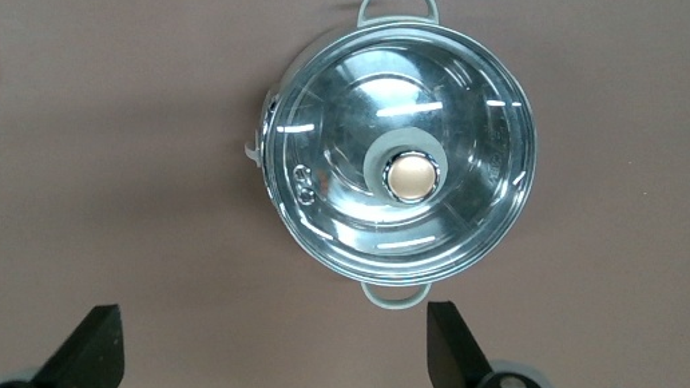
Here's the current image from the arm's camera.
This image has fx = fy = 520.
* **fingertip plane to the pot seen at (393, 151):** 25.7 centimeters.
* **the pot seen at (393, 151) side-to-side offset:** Right 8.1 centimeters.
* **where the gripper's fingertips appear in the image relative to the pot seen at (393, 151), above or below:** Below.
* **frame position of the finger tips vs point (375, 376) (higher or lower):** Higher.
